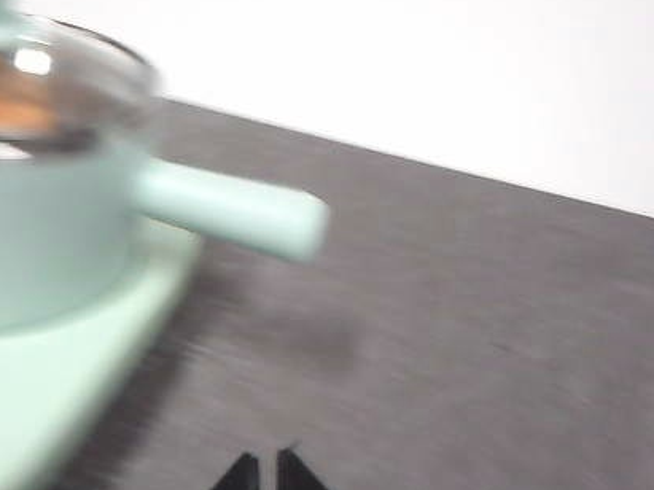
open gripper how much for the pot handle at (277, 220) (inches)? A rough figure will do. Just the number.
1
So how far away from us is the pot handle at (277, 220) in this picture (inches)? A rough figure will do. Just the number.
12
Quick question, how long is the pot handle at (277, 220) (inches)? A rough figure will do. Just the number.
3
